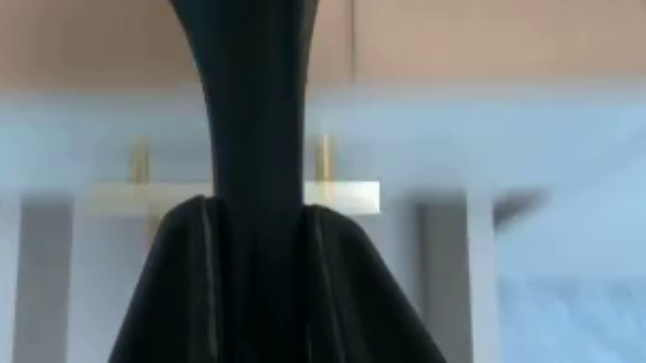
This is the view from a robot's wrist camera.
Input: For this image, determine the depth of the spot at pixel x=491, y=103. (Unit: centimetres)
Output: 26.3cm
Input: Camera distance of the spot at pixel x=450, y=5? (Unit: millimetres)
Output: 249mm
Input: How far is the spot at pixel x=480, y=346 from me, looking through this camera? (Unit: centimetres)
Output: 44.8cm
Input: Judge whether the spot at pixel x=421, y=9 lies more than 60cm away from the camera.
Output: no
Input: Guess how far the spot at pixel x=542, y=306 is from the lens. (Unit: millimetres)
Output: 961mm
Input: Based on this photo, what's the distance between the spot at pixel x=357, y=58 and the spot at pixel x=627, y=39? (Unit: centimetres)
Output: 9.0cm
